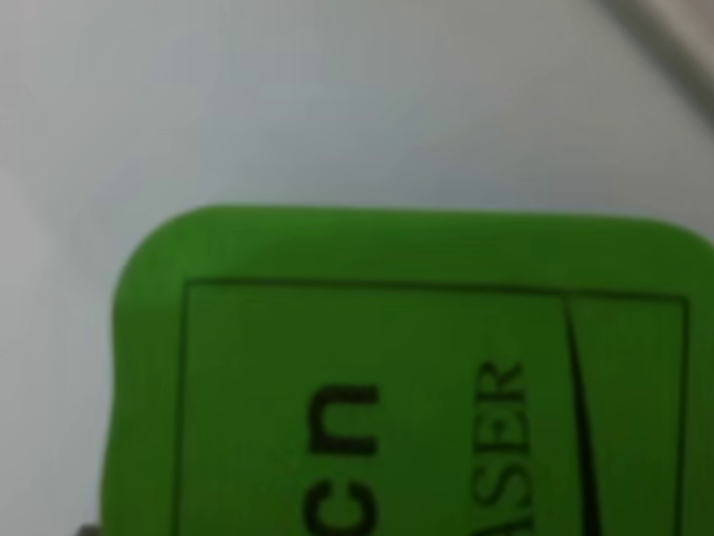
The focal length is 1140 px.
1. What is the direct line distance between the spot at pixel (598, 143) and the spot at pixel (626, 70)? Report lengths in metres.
0.009
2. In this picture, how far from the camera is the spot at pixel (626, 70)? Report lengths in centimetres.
13.7
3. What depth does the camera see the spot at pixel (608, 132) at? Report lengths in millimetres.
137
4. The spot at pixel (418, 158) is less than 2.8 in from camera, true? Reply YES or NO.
NO
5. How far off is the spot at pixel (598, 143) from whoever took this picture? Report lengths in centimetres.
13.7
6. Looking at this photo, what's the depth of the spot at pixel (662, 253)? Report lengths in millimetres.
96
